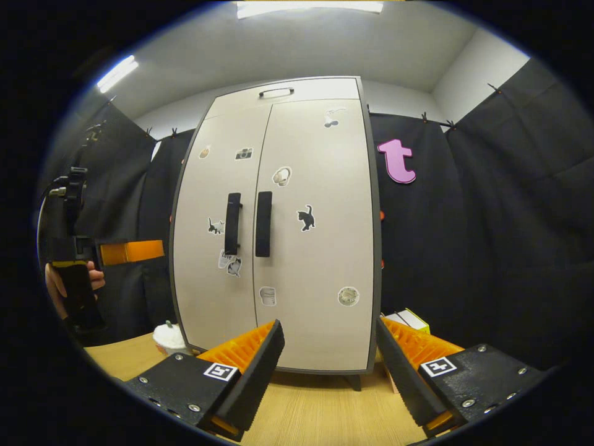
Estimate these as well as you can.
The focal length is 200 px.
Which of these is closer to the viewer: the spot at pixel (422, 213) or the spot at pixel (311, 244)?
a) the spot at pixel (422, 213)
b) the spot at pixel (311, 244)
Answer:
b) the spot at pixel (311, 244)
Could you check if the spot at pixel (307, 231) is closer to the camera than 900mm?
a) No
b) Yes
Answer:
b) Yes
Who is nearer to the camera, the spot at pixel (464, 263) or the spot at pixel (378, 108)?
a) the spot at pixel (464, 263)
b) the spot at pixel (378, 108)
Answer:
a) the spot at pixel (464, 263)
I'm trying to tell which is farther from the camera, the spot at pixel (452, 205) or the spot at pixel (367, 249).
a) the spot at pixel (367, 249)
b) the spot at pixel (452, 205)
Answer:
b) the spot at pixel (452, 205)
How far off is the spot at pixel (452, 205) from the spot at pixel (307, 231)?
a) 842mm
b) 546mm
c) 354mm
d) 230mm
Answer:
a) 842mm
